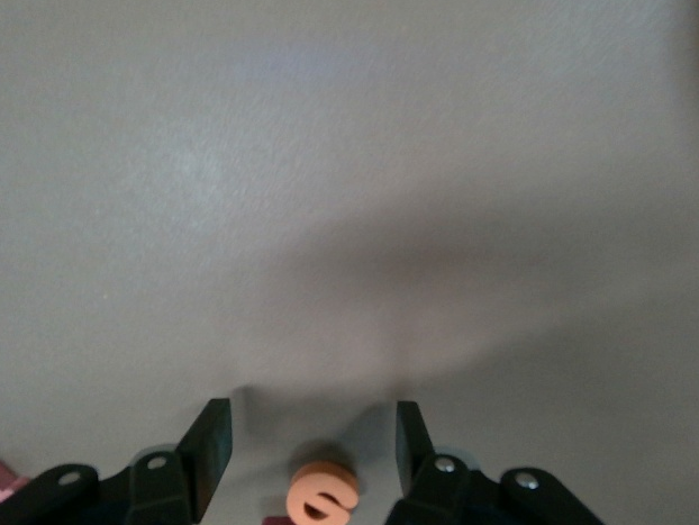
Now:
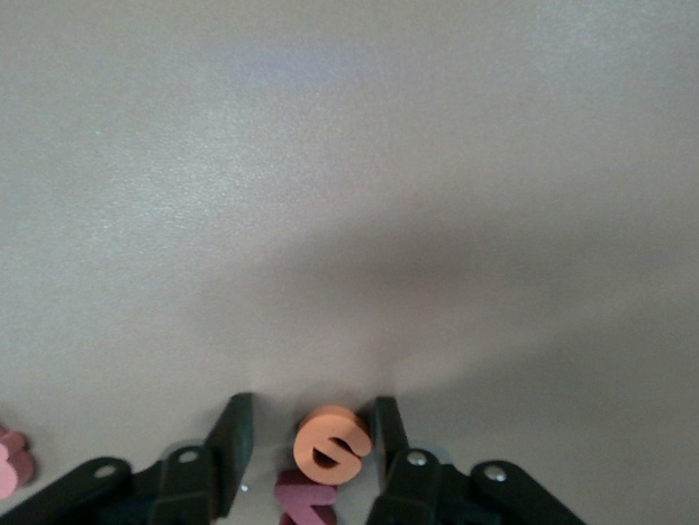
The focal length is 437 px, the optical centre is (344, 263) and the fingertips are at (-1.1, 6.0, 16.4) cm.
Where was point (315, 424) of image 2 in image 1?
[305, 481]
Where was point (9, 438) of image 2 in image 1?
[18, 484]
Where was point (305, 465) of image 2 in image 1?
[297, 518]
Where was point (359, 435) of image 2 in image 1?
[345, 490]
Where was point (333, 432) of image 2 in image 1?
[321, 488]
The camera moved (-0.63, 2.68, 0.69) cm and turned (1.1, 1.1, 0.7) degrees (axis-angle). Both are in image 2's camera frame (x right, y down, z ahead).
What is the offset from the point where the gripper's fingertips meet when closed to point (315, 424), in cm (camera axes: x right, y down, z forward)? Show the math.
Match in image 1: (305, 481)
Lens distortion: small
With the camera's turn undone = (305, 481) rotated by (-1.1, -1.1, -0.7) degrees = (299, 493)
Disparity in y = 493 - 424 = 69 px
Pixels from centre = 493 - 263 = 230 px
Depth = (focal length * move down - pixels from centre * move ahead) / disparity = (437 * 2.68 - 230 * 0.69) / 69 = (1171.16 - 158.7) / 69 = 1012.46 / 69 = 14.7 cm
Right of the camera = (x - centre x) * depth / focal length = (315 - 344) * 14.7 / 437 = -1.0 cm
Down from the camera = (y - centre y) * depth / focal length = (424 - 263) * 14.7 / 437 = 5.4 cm
Offset = (right, down, depth) - fingertips = (-1.0, 5.4, 14.7) - (-1.1, 6.0, 16.4) = (0.1, -0.6, -1.7) cm
Between the fingers? yes
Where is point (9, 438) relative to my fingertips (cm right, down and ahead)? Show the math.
Match in image 1: (18, 484)
Lens distortion: small
With the camera's turn undone = (18, 484) rotated by (-1.1, -1.1, -0.7) degrees = (4, 502)
Disparity in y = 502 - 438 = 64 px
Pixels from centre = 502 - 263 = 239 px
Depth = (focal length * move down - pixels from centre * move ahead) / disparity = (437 * 2.68 - 239 * 0.69) / 64 = (1171.16 - 164.91) / 64 = 1006.25 / 64 = 15.7 cm
Right of the camera ~ -12.2 cm
Down from the camera ~ 6.3 cm
Offset = (right, down, depth) - fingertips = (-12.2, 6.3, 15.7) - (-1.1, 6.0, 16.4) = (-11.1, 0.3, -0.7) cm
Between the fingers? no
